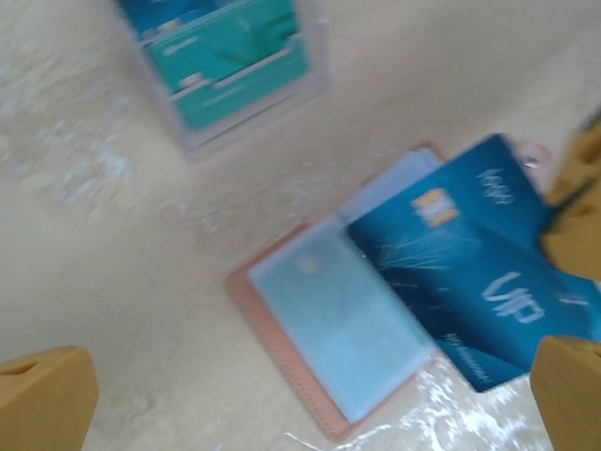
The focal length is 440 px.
Suppose the teal credit card at column 360, row 341 and the blue card at column 453, row 245 swapped positions. From the camera's view, which side of the teal credit card at column 360, row 341 would the blue card at column 453, row 245 sit on, right or left?
=> Left.
To nest the teal credit card at column 360, row 341 onto the blue card at column 453, row 245, which horizontal direction must the teal credit card at column 360, row 341 move as the camera sees it: left or right?
=> Right.
